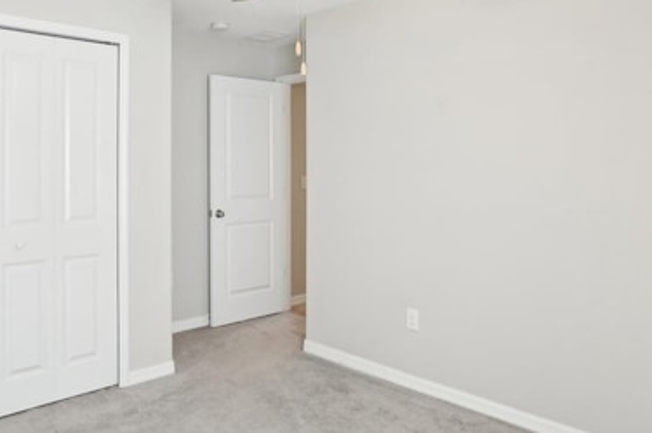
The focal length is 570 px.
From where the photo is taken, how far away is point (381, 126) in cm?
359

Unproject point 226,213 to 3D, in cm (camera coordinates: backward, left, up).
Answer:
(-463, 82, 3)

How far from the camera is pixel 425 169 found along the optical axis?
3.40 m

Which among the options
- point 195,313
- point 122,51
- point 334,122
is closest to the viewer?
point 122,51

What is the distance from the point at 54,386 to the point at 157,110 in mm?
1691

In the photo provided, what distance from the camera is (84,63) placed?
10.0 ft

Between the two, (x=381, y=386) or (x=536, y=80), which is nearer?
(x=536, y=80)

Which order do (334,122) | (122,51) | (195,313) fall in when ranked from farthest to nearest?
(195,313) → (334,122) → (122,51)

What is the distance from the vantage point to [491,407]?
3.18 m

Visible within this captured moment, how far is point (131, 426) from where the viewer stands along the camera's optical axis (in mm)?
2847

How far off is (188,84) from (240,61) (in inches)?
22.1

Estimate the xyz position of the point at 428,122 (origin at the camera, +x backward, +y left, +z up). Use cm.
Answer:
(-336, -58, 55)

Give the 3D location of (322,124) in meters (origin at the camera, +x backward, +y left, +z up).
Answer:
(-3.93, 0.03, 0.64)

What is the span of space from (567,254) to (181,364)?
240 centimetres

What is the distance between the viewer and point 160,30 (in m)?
3.37

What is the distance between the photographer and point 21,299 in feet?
9.59

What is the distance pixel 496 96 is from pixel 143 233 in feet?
7.08

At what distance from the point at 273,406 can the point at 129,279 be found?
111 centimetres

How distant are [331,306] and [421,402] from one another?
0.91 m

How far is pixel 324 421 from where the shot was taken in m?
3.02

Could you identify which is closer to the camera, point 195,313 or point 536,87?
point 536,87

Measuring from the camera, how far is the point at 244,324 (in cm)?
471
